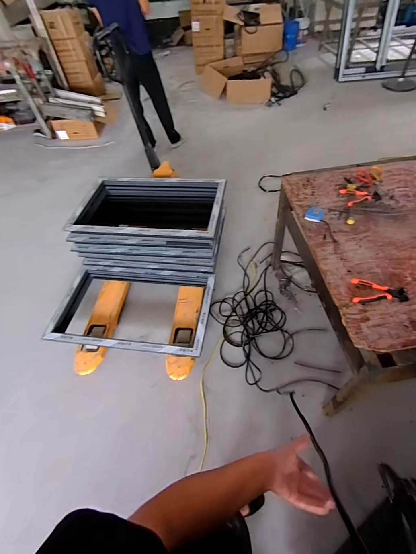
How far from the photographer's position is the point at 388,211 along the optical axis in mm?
1114

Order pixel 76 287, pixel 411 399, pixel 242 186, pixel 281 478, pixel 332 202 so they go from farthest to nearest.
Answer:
pixel 242 186
pixel 76 287
pixel 411 399
pixel 332 202
pixel 281 478

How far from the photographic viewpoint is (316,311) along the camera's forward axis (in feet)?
5.401

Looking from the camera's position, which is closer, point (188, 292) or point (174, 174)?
point (188, 292)

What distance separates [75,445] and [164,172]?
68.41 inches

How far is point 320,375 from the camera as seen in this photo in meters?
1.460

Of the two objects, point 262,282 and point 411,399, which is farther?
point 262,282

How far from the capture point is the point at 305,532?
1.087 metres

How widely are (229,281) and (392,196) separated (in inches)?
44.32

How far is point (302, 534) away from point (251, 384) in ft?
1.948

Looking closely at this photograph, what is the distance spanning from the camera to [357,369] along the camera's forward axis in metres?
0.935

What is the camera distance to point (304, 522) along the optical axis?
43.30 inches

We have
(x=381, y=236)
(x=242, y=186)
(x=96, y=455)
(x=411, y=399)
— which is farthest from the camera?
(x=242, y=186)

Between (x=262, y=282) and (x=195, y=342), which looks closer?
(x=195, y=342)

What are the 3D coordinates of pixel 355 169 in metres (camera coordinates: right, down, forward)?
(0.735, -0.537, 1.308)

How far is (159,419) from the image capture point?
152.4 cm

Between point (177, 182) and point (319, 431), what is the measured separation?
1.721m

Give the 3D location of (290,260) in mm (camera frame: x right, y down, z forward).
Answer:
(581, -119, 1890)

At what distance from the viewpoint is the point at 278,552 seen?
108.5 cm

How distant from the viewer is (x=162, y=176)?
1.963 m

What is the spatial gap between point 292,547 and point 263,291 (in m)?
1.209

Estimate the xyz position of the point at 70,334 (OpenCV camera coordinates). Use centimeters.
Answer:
(-79.9, 32.8, 166.9)

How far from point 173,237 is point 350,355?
1.102 metres
